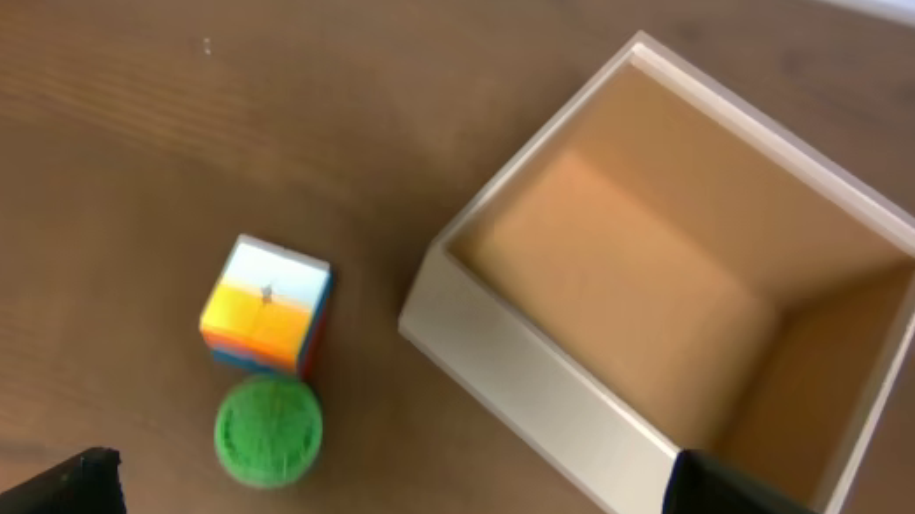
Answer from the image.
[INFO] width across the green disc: 5 centimetres
